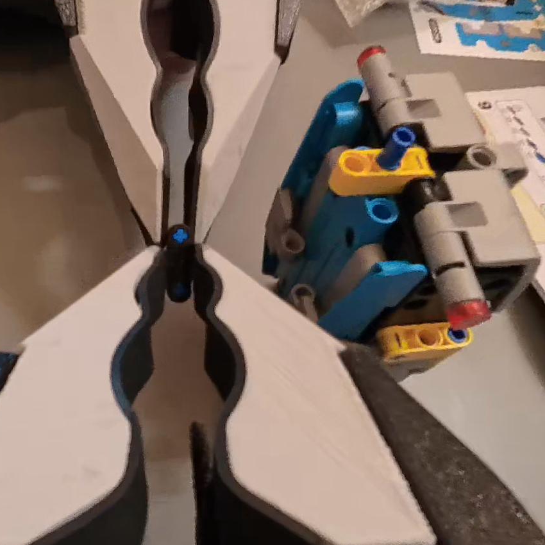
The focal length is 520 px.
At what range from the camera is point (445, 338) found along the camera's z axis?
14.5 cm

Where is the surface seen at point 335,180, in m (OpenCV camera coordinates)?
(0.013, -0.022, 0.128)

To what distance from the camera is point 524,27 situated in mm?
362

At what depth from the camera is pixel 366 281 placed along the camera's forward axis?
12.4 centimetres

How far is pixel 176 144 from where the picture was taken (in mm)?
264

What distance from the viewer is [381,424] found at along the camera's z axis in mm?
83

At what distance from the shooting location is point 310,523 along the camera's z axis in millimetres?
66

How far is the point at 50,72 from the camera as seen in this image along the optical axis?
269mm

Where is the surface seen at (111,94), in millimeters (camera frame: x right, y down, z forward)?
(-47, -51, 146)

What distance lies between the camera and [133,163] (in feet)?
0.491

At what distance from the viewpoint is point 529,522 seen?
0.232 ft
